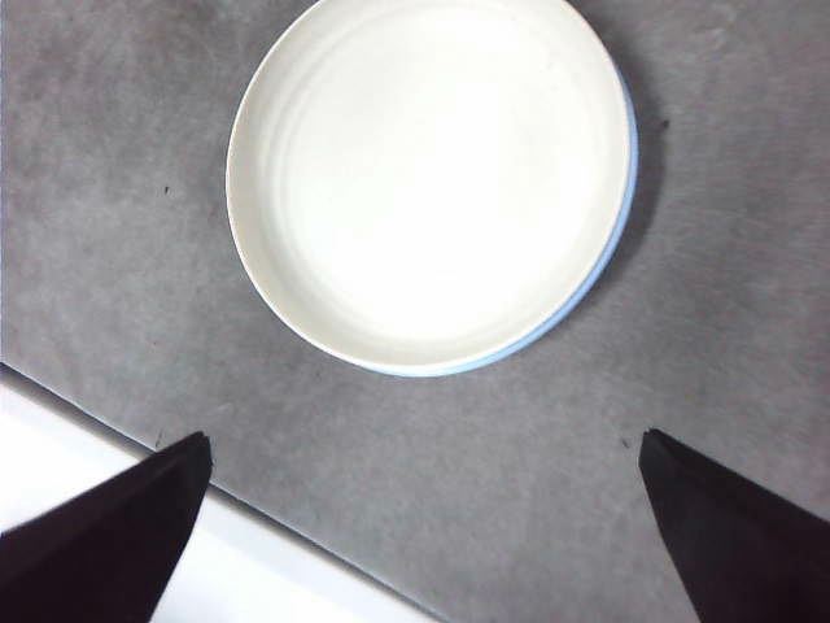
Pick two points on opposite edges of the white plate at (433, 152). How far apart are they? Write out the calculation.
Real span ~ 20.7 cm
Opposite edges: (227, 187), (632, 187)
Apparent span = 632 - 227 = 405 px
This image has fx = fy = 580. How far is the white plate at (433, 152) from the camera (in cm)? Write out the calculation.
Depth = focal length * real span / apparent span = 580 * 20.7 / 405 = 29.6 cm
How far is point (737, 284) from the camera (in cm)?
25.5
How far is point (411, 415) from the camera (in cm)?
30.0
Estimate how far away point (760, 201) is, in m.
0.256
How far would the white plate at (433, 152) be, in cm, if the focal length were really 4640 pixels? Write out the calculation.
Depth = focal length * real span / apparent span = 4640 * 20.7 / 405 = 237.2 cm
